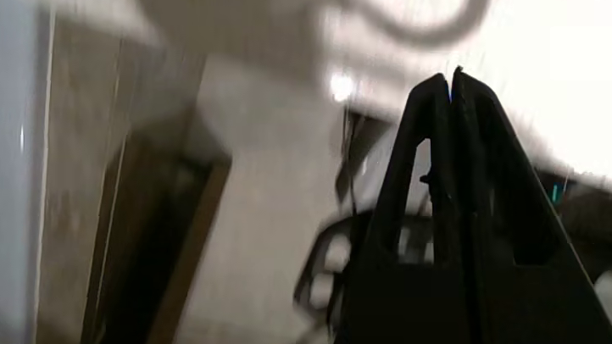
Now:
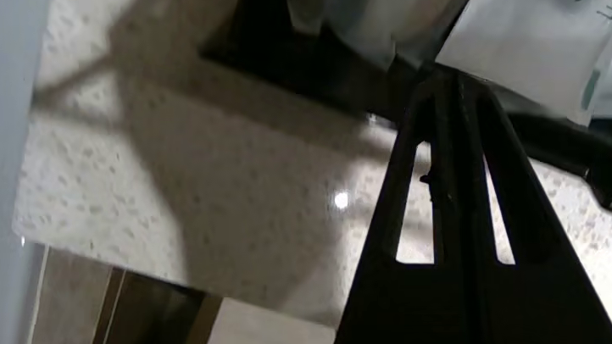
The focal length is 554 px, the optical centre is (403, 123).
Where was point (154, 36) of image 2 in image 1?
out of view
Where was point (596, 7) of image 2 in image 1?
out of view
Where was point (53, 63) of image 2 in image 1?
out of view
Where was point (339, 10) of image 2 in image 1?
out of view
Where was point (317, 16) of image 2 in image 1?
out of view
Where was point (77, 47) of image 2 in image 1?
out of view
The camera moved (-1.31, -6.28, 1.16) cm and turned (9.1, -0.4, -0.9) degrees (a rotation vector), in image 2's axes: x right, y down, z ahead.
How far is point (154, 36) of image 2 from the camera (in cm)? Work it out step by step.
Match in image 1: out of view, so can't triangulate
Depth ≈ 18.8 cm
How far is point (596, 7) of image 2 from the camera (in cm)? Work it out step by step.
Match in image 1: out of view, so can't triangulate
Depth ≈ 13.8 cm
